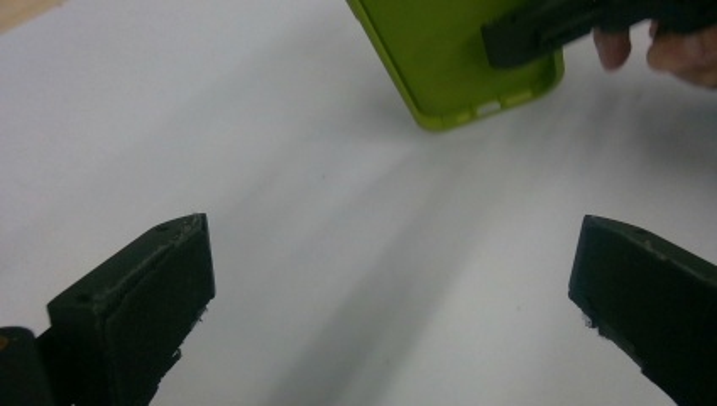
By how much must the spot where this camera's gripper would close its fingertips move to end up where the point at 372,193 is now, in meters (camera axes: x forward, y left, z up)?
(0.096, 0.001, 0.013)

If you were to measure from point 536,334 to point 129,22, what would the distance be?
12.92 inches

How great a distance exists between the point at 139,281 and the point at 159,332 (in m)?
0.011

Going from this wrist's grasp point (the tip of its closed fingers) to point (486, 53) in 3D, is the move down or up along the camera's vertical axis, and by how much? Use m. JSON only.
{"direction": "up", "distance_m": 0.072}

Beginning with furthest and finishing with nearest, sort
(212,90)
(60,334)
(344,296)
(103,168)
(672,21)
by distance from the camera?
(212,90)
(103,168)
(344,296)
(672,21)
(60,334)

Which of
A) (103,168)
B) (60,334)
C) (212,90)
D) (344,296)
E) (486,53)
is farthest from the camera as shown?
(212,90)

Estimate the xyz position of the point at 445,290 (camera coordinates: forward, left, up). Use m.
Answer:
(0.188, -0.045, -0.044)

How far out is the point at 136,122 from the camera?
0.733ft

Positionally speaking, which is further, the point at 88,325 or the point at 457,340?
the point at 457,340

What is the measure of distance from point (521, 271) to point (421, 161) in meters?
0.083

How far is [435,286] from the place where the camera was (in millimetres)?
188

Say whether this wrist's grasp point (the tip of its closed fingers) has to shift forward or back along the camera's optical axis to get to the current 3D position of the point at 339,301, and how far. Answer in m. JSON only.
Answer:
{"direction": "forward", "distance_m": 0.069}

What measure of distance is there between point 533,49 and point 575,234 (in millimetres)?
110

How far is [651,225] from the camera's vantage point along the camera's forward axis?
0.691 feet

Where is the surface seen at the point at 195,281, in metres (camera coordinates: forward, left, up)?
(0.078, 0.035, -0.017)

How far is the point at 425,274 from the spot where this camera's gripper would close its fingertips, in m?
0.086

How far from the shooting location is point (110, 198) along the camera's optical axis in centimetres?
20.1

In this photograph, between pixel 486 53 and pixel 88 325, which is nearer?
pixel 88 325

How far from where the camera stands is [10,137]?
21.5 centimetres

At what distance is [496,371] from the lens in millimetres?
172

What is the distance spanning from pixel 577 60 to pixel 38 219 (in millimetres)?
356

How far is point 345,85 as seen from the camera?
0.801 ft

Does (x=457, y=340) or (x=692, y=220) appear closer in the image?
(x=457, y=340)

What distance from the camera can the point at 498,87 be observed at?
0.190 metres

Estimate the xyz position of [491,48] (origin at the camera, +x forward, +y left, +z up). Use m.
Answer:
(0.153, -0.056, 0.065)

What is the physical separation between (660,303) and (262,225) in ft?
0.554

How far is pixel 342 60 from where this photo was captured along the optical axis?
254 mm
